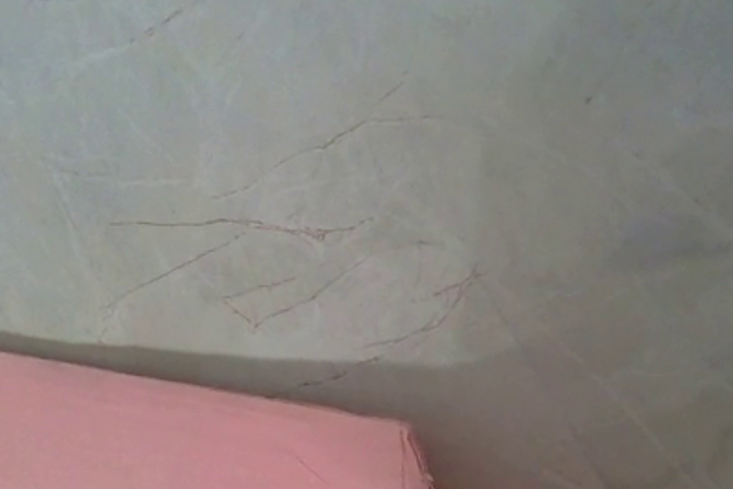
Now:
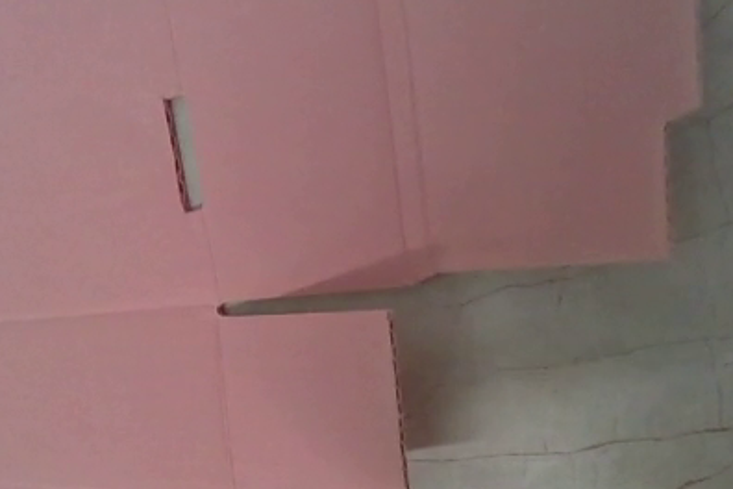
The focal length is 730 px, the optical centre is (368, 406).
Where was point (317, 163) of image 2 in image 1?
out of view
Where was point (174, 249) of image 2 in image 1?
out of view
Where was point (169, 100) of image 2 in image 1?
out of view
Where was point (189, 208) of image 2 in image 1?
out of view
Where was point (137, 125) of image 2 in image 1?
out of view
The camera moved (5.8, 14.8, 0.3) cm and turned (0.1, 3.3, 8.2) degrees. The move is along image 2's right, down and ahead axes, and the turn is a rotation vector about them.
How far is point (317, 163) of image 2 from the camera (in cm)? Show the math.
Match in image 1: out of view, so can't triangulate
Depth ≈ 12.1 cm
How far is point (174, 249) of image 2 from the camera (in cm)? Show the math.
Match in image 1: out of view, so can't triangulate
Depth ≈ 14.1 cm
